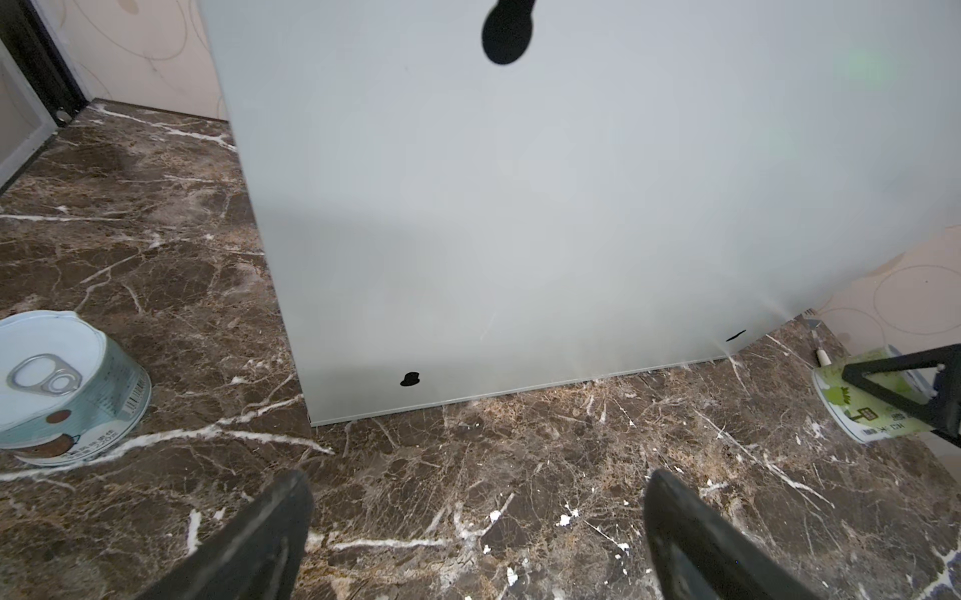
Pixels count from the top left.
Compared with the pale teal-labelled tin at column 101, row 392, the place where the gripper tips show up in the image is lower.
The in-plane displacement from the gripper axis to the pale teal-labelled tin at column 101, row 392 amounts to 0.24 m to the left and 0.06 m down.
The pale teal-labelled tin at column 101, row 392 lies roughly 0.27 m from the fingertips.
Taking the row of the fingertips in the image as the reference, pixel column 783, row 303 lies above it.
